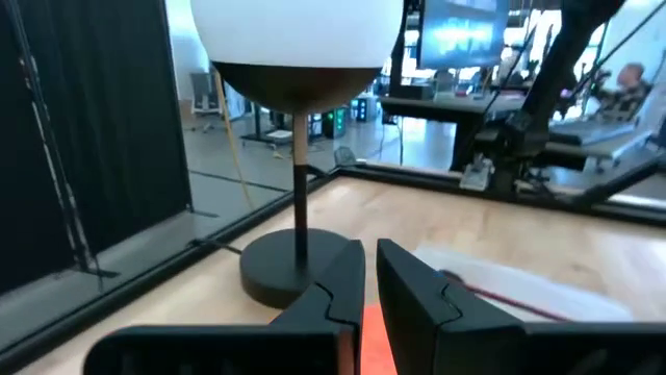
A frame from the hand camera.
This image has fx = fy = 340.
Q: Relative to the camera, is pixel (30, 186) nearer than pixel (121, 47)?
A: Yes
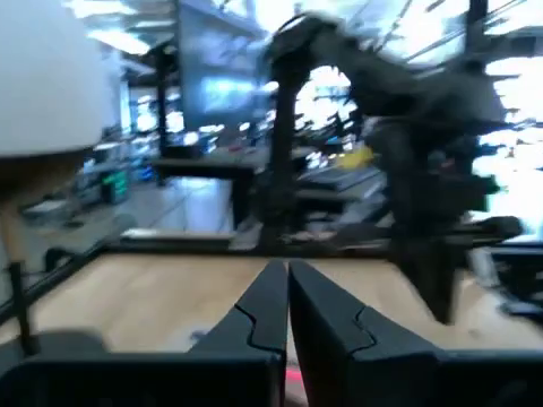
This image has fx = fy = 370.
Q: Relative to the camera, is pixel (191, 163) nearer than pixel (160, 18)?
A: Yes
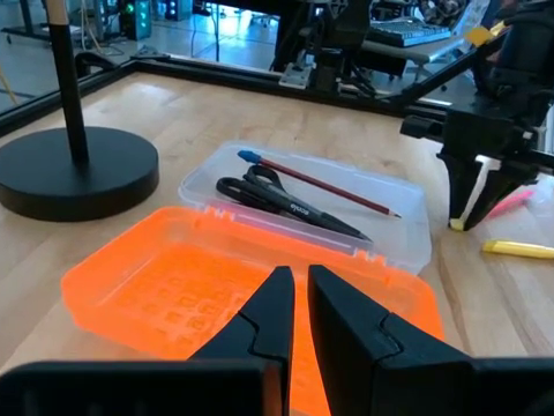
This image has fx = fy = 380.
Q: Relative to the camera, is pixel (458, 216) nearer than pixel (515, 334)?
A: No
